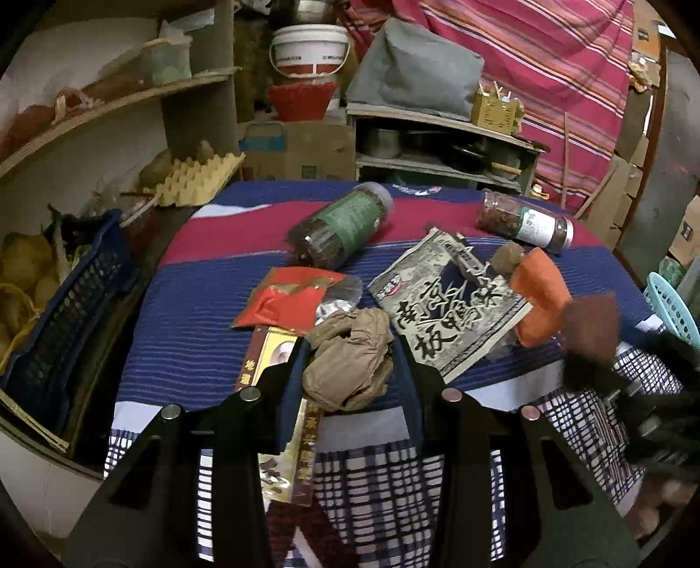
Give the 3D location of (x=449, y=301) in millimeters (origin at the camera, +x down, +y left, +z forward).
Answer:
(18, -76, 197)

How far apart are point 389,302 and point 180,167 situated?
30.09 inches

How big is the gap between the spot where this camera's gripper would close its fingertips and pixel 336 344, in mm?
29

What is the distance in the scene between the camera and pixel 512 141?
2.528 feet

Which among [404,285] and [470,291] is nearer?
[470,291]

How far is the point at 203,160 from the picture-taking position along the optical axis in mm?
664

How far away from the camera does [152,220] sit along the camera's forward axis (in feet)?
1.415

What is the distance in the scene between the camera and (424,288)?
8.50 inches

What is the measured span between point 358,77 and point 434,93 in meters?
0.307

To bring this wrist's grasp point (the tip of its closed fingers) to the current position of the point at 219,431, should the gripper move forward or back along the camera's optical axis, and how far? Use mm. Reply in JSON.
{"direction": "back", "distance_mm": 75}

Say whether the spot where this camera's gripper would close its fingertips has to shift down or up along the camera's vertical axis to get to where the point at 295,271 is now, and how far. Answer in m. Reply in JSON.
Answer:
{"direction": "up", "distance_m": 0.041}

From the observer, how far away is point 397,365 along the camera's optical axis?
0.330 ft

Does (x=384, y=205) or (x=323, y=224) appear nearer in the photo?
(x=323, y=224)

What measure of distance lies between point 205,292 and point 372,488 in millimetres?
225

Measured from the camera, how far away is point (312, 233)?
233 millimetres

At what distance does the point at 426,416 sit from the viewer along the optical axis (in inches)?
2.64

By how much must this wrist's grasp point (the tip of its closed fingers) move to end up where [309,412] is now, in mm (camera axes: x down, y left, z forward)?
(47, 25, 20)

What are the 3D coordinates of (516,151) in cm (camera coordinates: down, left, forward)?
(-50.5, -66.2, 84.1)

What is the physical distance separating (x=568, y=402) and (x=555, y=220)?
0.252 m

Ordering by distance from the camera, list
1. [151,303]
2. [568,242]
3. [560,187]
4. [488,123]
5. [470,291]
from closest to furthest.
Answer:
[470,291] → [151,303] → [568,242] → [488,123] → [560,187]

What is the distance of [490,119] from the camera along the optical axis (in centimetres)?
77.3

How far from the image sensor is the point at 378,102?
2.917ft

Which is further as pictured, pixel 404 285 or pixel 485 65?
pixel 485 65

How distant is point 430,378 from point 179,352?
0.205 metres

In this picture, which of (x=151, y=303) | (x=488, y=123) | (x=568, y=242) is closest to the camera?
(x=151, y=303)

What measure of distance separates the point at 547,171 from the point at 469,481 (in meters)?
1.731

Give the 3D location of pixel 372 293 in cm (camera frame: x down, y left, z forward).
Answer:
(1.3, -2.0, 24.3)
